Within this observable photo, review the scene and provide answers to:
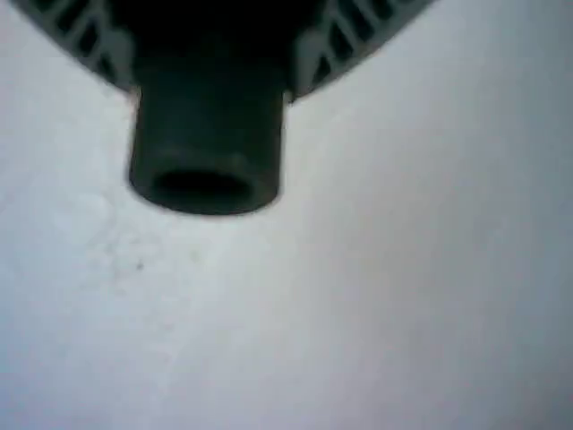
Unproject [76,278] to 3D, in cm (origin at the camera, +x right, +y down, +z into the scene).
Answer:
(-12.5, 3.6, 23.2)

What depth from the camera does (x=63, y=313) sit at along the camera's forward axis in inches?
8.89

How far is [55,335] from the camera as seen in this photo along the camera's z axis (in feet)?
0.729

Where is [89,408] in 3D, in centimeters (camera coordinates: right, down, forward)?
(-11.1, 10.3, 21.6)

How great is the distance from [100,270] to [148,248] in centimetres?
2.8

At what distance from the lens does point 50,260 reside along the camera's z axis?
9.10 inches

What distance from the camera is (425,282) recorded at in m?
0.269

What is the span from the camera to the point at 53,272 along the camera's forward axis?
9.05 inches

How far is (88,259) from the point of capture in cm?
23.5

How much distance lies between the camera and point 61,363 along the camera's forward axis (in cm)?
21.9

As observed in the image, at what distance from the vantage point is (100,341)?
22.5cm

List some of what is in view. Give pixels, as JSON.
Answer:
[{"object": "black sleeve", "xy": [206, 133]}]

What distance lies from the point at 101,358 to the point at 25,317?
47 mm
